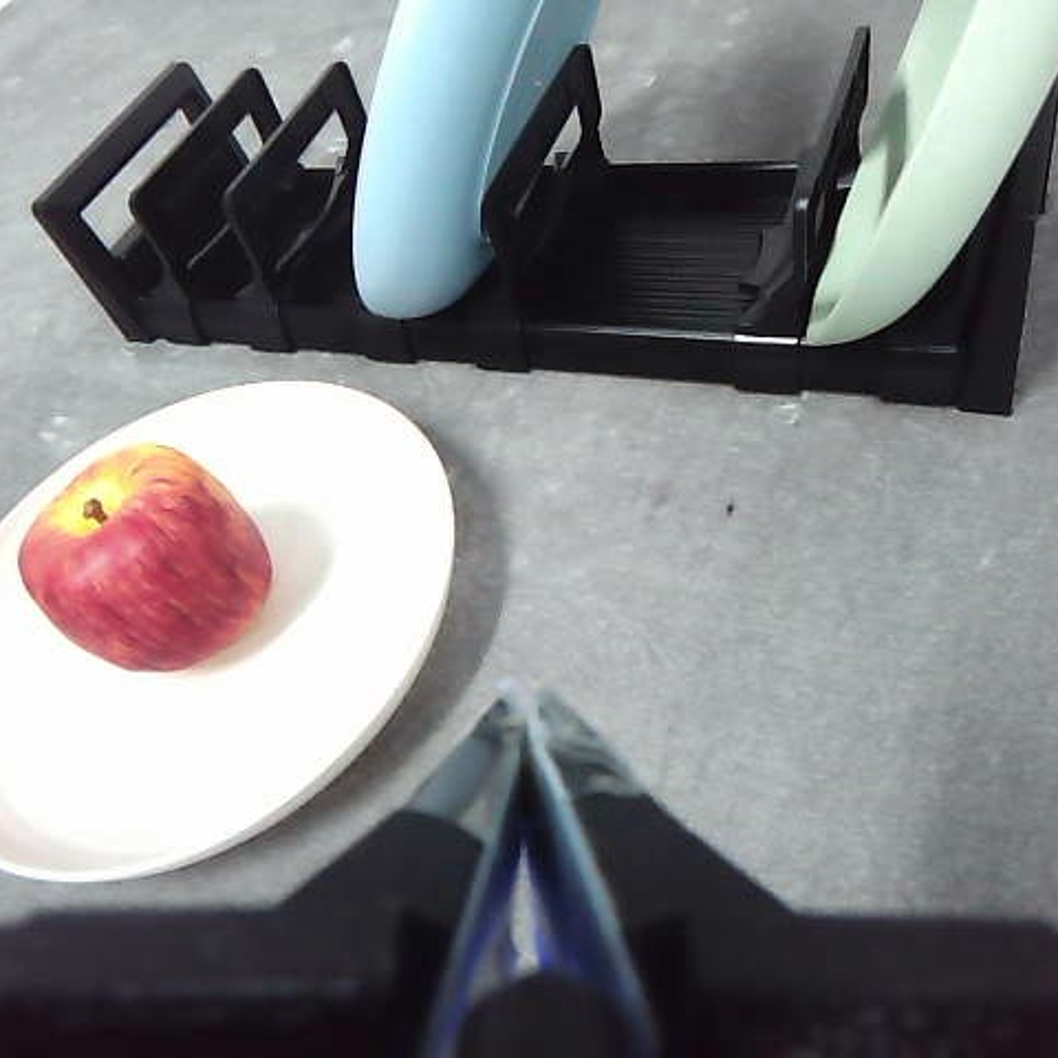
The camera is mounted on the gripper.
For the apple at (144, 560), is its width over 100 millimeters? no
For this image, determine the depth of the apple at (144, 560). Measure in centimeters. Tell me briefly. The depth of the apple at (144, 560) is 31 centimeters.
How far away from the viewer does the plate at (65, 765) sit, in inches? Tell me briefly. The plate at (65, 765) lies at roughly 13 inches from the camera.
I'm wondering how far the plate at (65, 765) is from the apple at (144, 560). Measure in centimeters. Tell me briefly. Measured in 3D, the distance from the apple at (144, 560) to the plate at (65, 765) is 9 centimeters.
